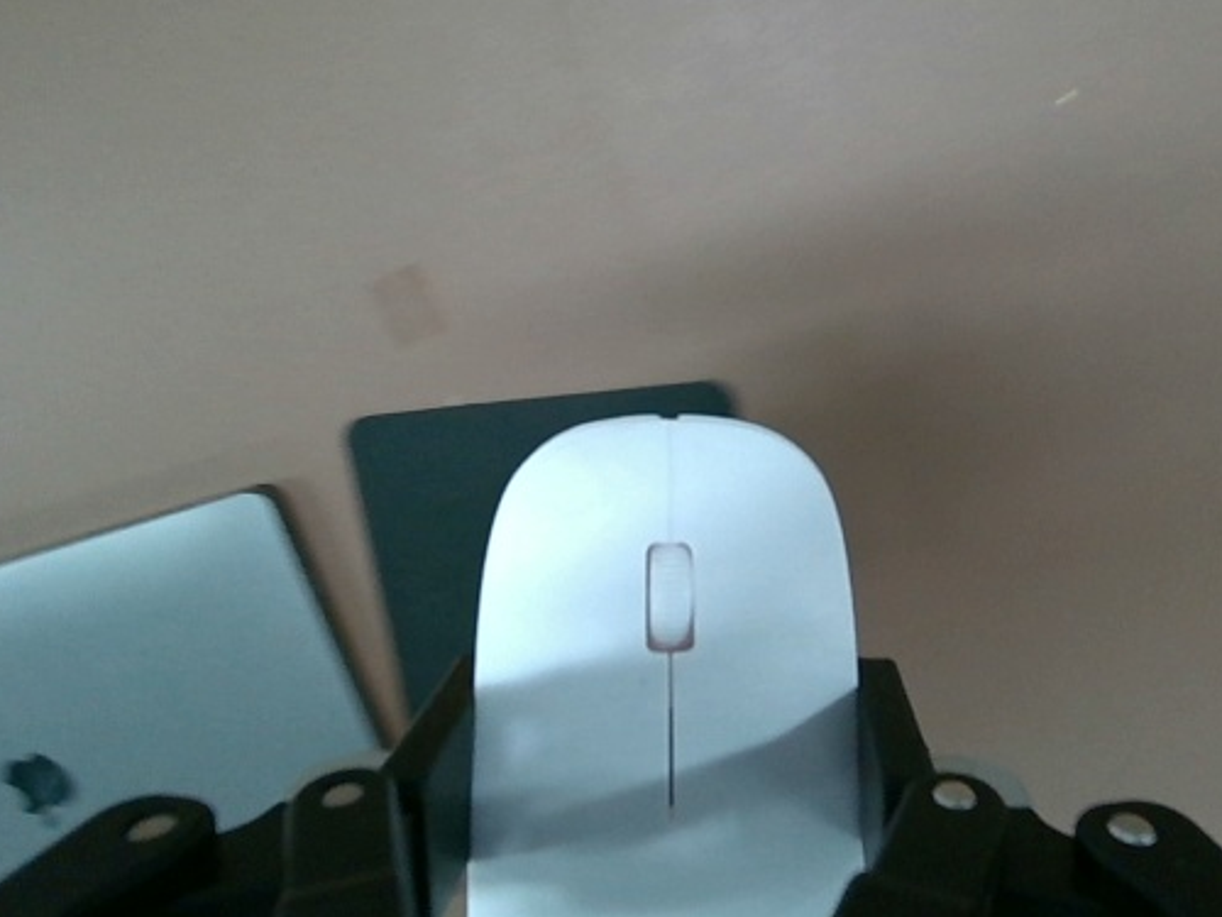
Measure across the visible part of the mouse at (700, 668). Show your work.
Physical size ≈ 5.6 cm
Opposite edges: (475, 668), (856, 668)
Size in pixels = 856 − 475 = 381 px
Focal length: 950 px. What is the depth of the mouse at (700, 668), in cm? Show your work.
Distance = focal length × physical size / size in pixels = 950 × 5.6 / 381 = 14.0 cm
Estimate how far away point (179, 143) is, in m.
0.367
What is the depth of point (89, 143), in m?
0.369
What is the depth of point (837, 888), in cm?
13.4
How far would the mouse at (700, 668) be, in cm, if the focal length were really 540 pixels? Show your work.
Distance = focal length × physical size / size in pixels = 540 × 5.6 / 381 = 7.9 cm
